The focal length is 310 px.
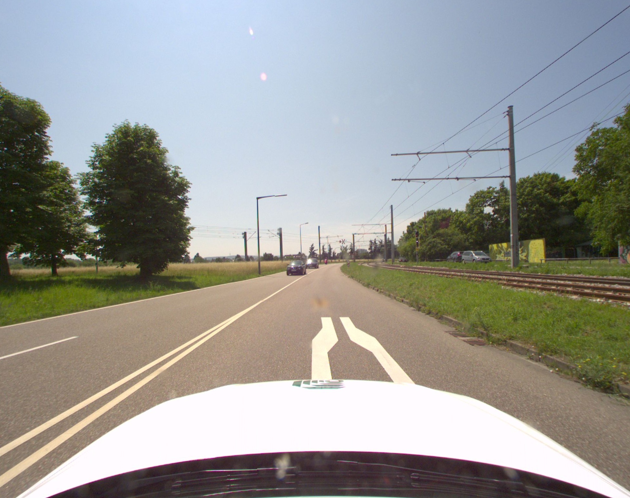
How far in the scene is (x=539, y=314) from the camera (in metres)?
6.19

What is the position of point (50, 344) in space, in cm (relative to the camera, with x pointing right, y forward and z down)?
(-524, 610, 186)

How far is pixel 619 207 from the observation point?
67.1 feet

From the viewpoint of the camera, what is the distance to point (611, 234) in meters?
21.5

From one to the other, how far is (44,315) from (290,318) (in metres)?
7.60

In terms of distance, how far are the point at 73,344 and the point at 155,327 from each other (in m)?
1.80

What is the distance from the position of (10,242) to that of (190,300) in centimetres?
1011

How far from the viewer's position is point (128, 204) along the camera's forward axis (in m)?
20.3

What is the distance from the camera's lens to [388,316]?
8766 millimetres

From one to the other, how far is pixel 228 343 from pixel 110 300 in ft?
30.9

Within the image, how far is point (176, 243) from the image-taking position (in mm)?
21607

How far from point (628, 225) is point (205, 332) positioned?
30.0 m

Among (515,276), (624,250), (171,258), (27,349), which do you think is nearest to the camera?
(27,349)

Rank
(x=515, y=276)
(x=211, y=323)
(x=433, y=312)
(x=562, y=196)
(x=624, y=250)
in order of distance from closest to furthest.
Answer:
(x=211, y=323), (x=433, y=312), (x=515, y=276), (x=624, y=250), (x=562, y=196)

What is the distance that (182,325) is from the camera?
309 inches

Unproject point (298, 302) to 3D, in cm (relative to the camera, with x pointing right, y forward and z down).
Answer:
(-64, 1194, 203)

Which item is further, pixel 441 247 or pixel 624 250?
pixel 441 247

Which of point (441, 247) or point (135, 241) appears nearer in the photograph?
point (135, 241)

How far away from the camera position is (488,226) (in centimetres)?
5904

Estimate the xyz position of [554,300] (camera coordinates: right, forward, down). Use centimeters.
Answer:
(522, 683, 111)

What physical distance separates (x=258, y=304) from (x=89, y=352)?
6349mm

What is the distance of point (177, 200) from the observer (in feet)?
71.8

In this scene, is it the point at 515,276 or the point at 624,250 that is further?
the point at 624,250
